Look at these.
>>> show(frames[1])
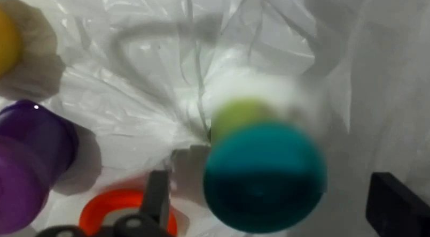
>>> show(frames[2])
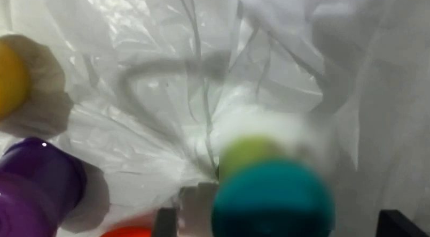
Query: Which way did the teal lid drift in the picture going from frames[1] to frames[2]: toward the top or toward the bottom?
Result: Toward the bottom
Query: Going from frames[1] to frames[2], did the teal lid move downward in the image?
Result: Yes
